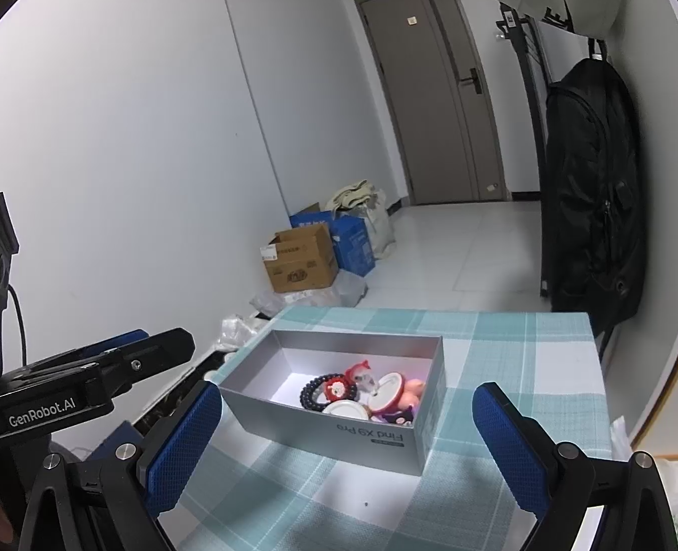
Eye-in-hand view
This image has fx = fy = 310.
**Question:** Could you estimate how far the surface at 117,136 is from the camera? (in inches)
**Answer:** The camera is 29.5 inches from the surface at 117,136.

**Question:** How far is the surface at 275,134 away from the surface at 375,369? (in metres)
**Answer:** Estimated: 1.378 metres.

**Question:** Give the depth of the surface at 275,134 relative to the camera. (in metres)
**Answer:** That's 1.368 metres.

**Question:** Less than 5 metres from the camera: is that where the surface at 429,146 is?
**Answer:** Yes

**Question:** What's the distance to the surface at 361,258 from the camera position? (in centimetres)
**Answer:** Maybe 148.8 centimetres.

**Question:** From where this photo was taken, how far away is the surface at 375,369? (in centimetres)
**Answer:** Roughly 28.1 centimetres from the viewpoint.

